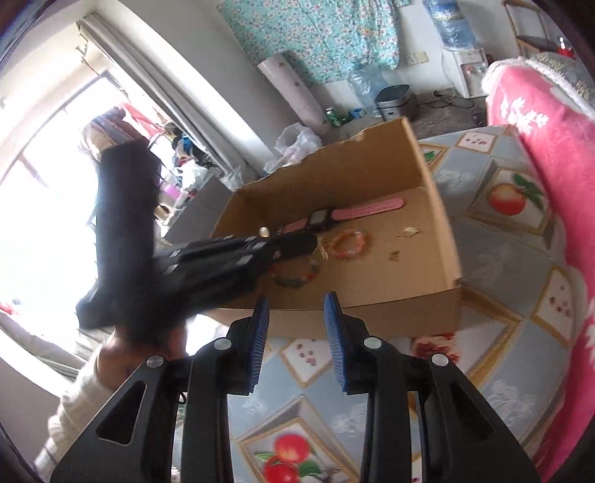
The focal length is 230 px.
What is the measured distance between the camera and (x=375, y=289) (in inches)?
9.10

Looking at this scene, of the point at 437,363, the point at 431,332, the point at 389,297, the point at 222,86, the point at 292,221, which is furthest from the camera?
the point at 222,86

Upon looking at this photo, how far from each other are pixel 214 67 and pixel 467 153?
176.9 centimetres

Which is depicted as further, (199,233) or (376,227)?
(199,233)

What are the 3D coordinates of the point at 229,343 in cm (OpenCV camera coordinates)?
(-2.3, 3.5, 7.6)

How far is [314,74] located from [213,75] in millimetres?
805

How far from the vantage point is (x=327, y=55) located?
1.306 metres

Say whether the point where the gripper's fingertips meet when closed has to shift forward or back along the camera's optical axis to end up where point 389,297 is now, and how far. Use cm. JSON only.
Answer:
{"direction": "forward", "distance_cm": 8.7}

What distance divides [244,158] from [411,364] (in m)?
1.950

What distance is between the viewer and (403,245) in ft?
0.803

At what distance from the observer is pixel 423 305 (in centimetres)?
12.8

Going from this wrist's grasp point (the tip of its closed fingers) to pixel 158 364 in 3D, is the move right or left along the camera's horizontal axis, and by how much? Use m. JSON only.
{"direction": "left", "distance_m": 0.049}

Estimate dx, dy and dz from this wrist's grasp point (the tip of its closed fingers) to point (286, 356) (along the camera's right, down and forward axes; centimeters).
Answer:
(-1.0, 9.3, 11.9)

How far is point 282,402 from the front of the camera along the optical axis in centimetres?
21.3

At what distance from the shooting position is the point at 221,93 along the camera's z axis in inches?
51.60

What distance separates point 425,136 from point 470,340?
1291 mm

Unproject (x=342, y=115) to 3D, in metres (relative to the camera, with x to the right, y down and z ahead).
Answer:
(0.420, -1.133, 1.711)

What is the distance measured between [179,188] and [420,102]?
1972 mm

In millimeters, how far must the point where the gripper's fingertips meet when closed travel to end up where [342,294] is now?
133

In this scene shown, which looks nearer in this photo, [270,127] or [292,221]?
[292,221]

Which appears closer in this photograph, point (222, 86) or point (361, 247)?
point (361, 247)

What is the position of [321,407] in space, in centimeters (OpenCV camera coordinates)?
(2.8, 16.1, 18.8)

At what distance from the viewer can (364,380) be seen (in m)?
0.064

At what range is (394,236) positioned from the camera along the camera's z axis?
25.9 cm

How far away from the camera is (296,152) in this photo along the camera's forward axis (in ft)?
4.766

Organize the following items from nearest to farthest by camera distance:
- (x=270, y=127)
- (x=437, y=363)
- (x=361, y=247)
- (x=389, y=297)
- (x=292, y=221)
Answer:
(x=437, y=363) → (x=389, y=297) → (x=361, y=247) → (x=292, y=221) → (x=270, y=127)

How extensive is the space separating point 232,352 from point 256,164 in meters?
1.909
